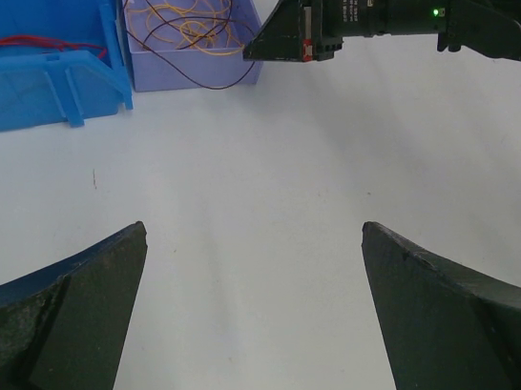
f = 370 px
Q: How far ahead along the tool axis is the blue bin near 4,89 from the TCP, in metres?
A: 0.218 metres
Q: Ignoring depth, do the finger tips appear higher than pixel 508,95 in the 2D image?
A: No
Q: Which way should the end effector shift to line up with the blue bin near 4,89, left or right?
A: Left
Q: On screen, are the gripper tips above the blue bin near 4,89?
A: No
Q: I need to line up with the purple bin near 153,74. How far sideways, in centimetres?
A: 12.4 centimetres left
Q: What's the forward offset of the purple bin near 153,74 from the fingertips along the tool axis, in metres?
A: 0.313 metres
